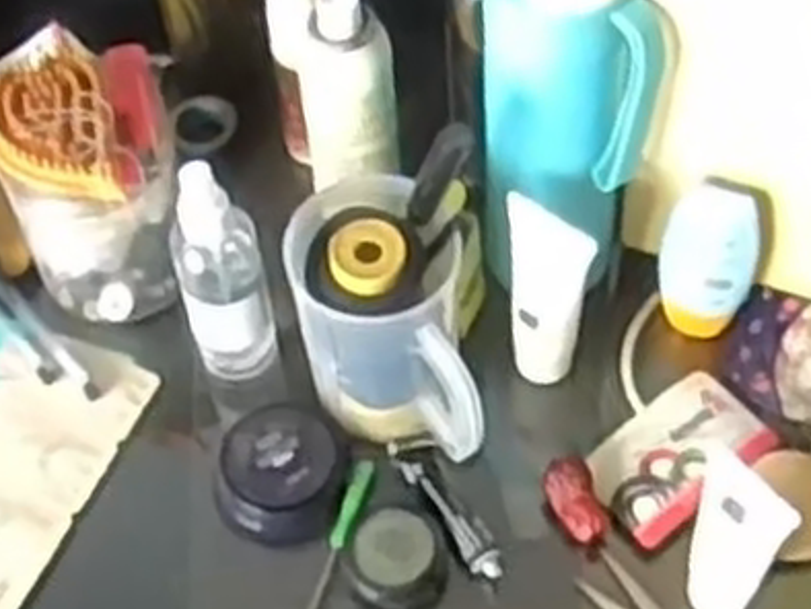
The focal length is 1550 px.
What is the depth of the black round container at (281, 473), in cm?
73.8
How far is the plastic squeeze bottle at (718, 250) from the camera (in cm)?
74.0
